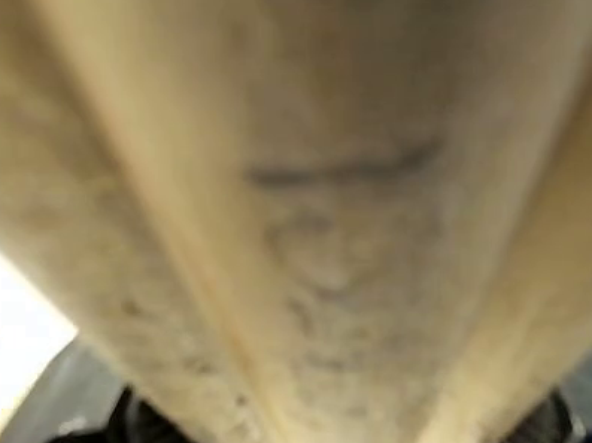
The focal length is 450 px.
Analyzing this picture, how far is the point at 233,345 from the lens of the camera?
53 millimetres

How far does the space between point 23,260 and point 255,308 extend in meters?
0.023

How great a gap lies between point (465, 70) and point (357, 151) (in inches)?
0.42

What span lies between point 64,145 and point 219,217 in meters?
0.014

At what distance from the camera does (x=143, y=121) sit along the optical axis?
0.129 feet

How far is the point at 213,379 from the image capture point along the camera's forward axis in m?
0.058

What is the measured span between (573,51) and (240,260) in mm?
34

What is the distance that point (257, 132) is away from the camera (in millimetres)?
38

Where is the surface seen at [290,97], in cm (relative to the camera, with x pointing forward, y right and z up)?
(3.6, 0.0, 1.0)

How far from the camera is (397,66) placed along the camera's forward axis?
3.4 centimetres

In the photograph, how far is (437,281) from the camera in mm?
44

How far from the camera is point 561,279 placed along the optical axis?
0.141ft

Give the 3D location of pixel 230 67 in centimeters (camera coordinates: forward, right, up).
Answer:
(3.6, -0.5, 1.2)

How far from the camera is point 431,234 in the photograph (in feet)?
0.134

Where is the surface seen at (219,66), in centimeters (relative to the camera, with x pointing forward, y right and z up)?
(3.6, -0.6, 1.2)

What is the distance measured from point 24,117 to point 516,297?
0.158 feet

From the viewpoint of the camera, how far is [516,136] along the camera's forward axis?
0.035 metres
